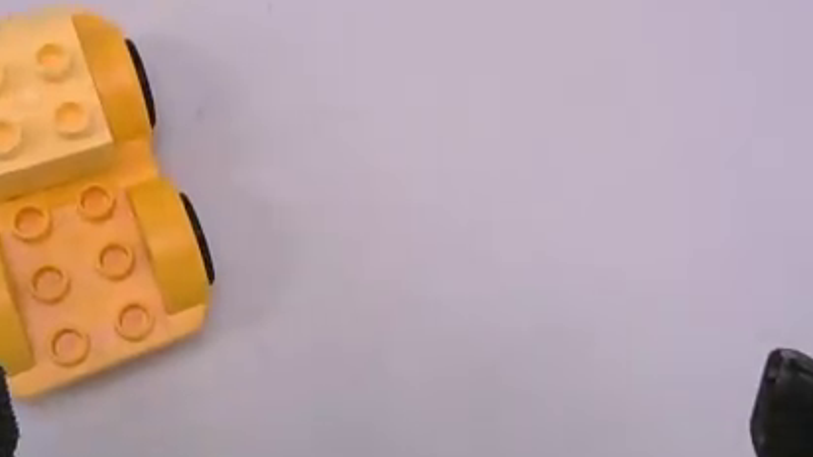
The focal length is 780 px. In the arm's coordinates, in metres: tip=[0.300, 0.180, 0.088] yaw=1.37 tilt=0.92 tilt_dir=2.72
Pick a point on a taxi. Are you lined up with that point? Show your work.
Taxi: pixel (67, 203)
Spot straight below the gripper: (255, 440)
Error right in the image ≈ -0.053 m
Error up in the image ≈ 0.055 m
Image right, in the arm's axes = (cos(yaw), sin(yaw)) = (cos(1.37), sin(1.37)) = (0.199, 0.980)
Image up, in the arm's axes = (-sin(yaw), cos(yaw)) = (-0.980, 0.199)
Move = error right · image right + error up · image up = -0.053 · (0.199, 0.980) + 0.055 · (-0.980, 0.199) = (-0.064, -0.041) m
Target = tip + move = (0.300, 0.180) + (-0.064, -0.041) = (0.236, 0.139) m
Distance to move = √((-0.064)² + (-0.041)²) = 0.076 m
Lined up (within 0.02 m)? 0.076 ≥ 0.02, so no
